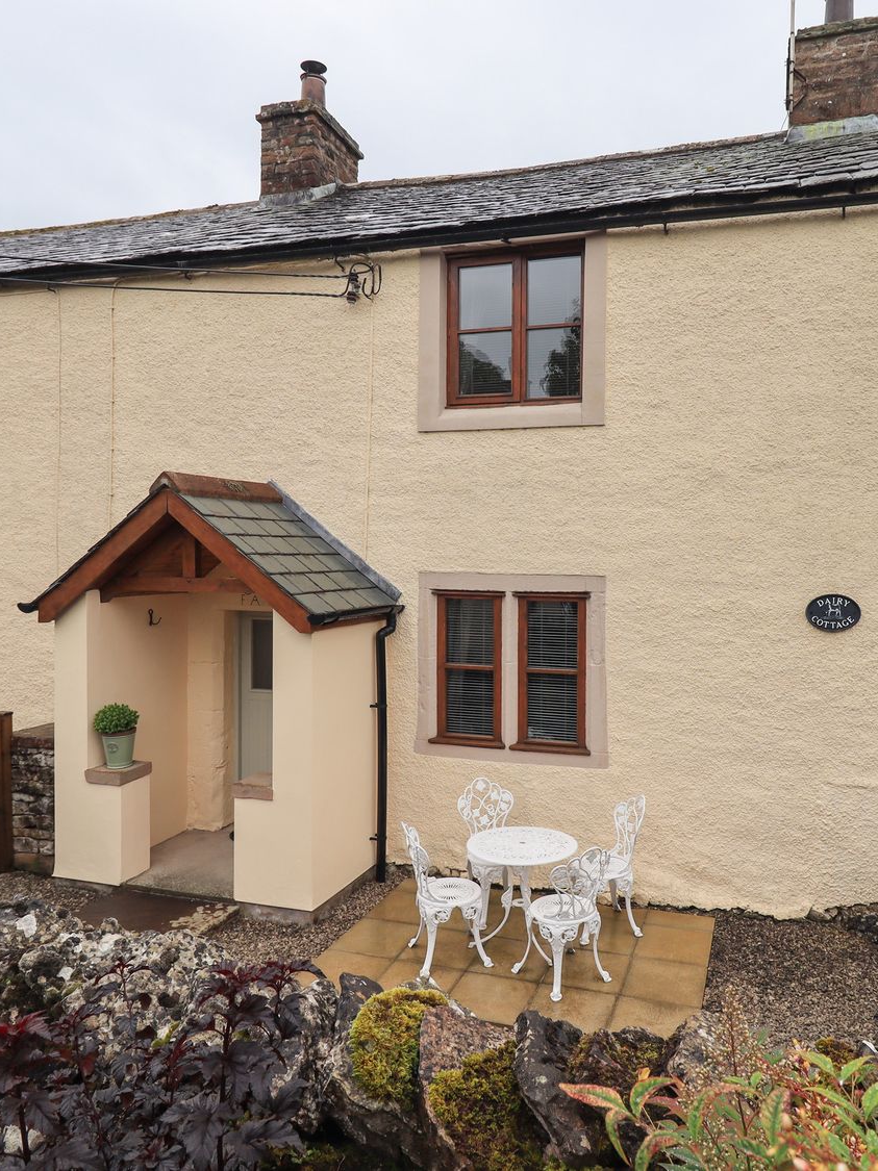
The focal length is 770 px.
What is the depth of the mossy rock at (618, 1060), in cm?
270.9
